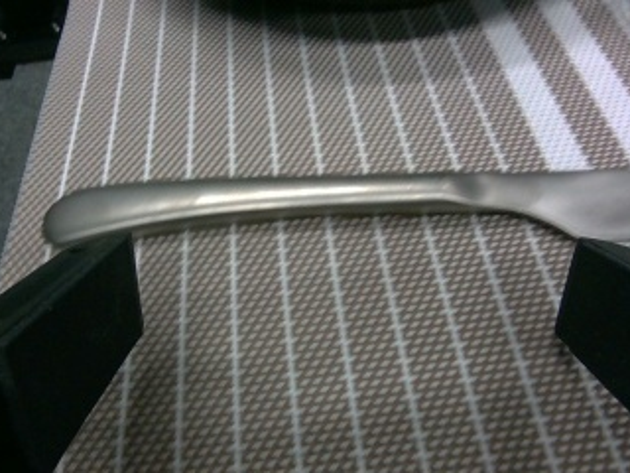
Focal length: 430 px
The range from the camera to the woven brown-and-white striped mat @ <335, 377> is 10 cm.
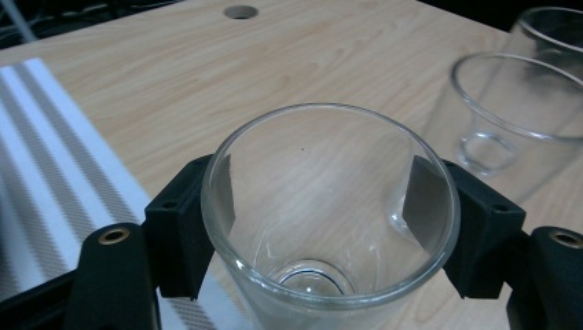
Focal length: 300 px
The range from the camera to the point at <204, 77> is 31 cm.
